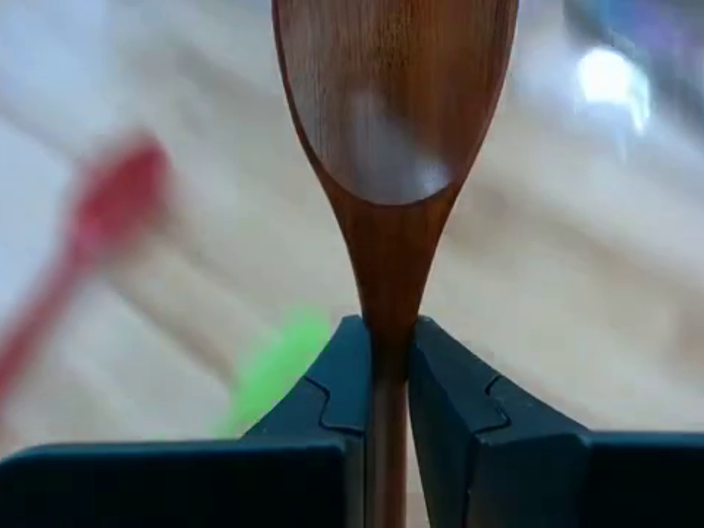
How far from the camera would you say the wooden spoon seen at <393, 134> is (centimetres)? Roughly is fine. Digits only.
8
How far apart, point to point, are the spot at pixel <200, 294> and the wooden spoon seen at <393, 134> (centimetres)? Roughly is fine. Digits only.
23
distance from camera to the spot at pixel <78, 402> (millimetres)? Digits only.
264
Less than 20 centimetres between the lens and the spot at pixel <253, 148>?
nope
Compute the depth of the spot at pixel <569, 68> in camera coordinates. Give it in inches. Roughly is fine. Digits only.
13
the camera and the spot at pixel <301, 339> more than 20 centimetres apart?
yep
